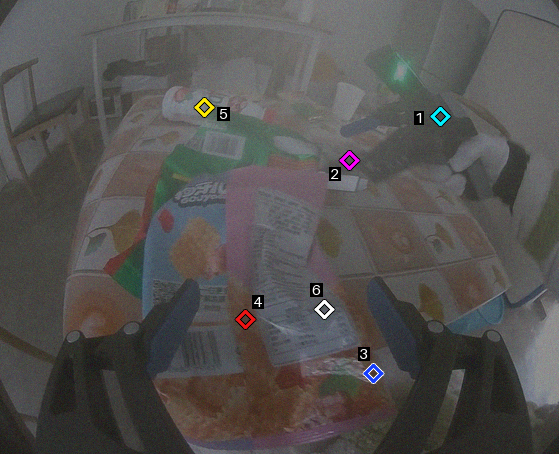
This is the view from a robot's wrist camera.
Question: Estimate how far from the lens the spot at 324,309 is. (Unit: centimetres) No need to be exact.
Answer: 12

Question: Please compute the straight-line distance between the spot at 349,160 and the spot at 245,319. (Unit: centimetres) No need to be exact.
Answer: 18

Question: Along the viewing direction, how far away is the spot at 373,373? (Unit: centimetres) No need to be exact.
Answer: 10

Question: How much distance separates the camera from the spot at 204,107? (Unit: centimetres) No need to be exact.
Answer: 32

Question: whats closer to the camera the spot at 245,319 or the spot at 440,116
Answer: spot at 245,319

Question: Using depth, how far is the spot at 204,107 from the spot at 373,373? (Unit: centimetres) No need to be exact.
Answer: 39

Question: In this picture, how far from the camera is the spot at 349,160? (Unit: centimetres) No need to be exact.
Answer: 22

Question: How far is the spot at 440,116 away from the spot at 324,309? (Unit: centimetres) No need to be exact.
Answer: 18

